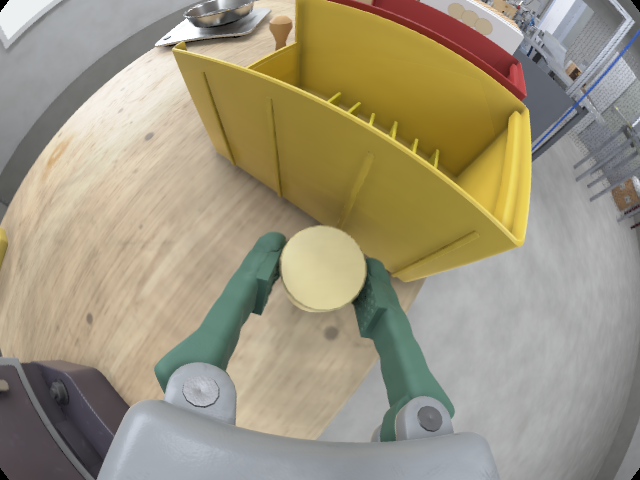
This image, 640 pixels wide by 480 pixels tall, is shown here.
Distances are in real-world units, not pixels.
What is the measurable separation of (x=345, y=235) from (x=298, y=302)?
0.040 m

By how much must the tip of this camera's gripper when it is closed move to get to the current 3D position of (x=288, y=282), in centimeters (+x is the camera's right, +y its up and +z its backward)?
(-1.5, -0.3, 2.7)

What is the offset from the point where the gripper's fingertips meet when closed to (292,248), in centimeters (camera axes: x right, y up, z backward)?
(-1.3, 1.2, 2.1)

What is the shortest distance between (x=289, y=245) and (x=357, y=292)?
40 mm

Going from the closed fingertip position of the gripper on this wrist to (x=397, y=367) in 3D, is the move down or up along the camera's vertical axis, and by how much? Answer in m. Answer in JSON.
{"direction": "down", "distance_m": 0.032}

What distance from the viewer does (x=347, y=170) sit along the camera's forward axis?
11.6 centimetres

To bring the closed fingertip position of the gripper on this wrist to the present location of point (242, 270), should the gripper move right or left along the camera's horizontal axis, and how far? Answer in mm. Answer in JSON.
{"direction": "left", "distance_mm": 33}

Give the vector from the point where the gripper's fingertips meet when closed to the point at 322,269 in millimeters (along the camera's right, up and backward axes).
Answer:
(1, 2, 23)

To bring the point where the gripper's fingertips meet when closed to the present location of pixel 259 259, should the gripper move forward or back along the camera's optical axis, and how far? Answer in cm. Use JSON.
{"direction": "back", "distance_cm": 2.9}

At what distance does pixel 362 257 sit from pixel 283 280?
40 millimetres

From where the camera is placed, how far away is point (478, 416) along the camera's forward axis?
2.946 feet

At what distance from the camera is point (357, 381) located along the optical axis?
165mm

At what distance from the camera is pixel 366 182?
114 mm

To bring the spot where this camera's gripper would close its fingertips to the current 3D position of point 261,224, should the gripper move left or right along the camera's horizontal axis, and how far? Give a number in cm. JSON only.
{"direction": "left", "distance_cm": 5.0}

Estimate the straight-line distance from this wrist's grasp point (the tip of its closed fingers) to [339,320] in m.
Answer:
0.067

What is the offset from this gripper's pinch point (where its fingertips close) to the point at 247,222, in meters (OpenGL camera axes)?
(-0.063, 0.032, -0.064)

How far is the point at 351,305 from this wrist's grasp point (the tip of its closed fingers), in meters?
0.067

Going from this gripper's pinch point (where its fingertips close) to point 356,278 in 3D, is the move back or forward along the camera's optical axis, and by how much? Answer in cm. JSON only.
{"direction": "back", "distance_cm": 2.2}

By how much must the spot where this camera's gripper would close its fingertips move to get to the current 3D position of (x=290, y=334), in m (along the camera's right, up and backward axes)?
(-0.023, -0.057, -0.039)

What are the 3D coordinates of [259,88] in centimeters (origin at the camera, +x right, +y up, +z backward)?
(-3.0, 7.5, -9.8)
